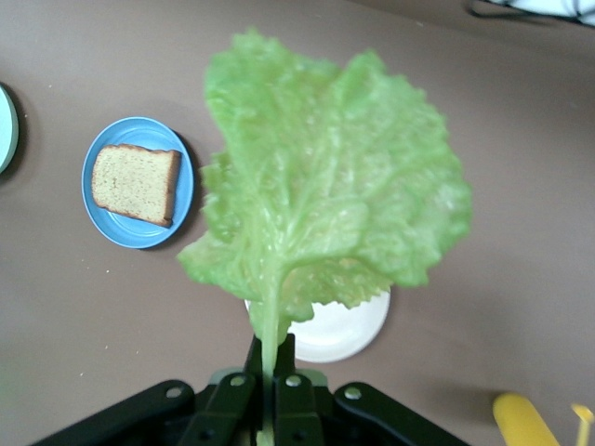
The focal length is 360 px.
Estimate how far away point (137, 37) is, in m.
0.561
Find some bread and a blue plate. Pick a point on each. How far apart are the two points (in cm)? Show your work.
Bread: at (135, 178), depth ~ 54.3 cm
Blue plate: at (145, 132), depth ~ 54.1 cm
Offset across the image ~ 7.2 cm
Depth offset = 54.3 - 54.1 = 0.2 cm
Total distance = sqrt(offset across the image**2 + depth offset**2) = sqrt(7.2**2 + 0.2**2) = 7.2 cm
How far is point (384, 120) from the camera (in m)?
0.119
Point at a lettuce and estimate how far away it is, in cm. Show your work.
Location: (339, 195)
Opposite edges: (228, 50), (374, 294)
Span in the image = sqrt((374 - 228)**2 + (294 - 50)**2) = 284 px
True span ~ 10.5 cm
Depth = focal length * true span / span in the image = 360 * 10.5 / 284 = 13.3 cm
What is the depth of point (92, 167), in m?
0.569
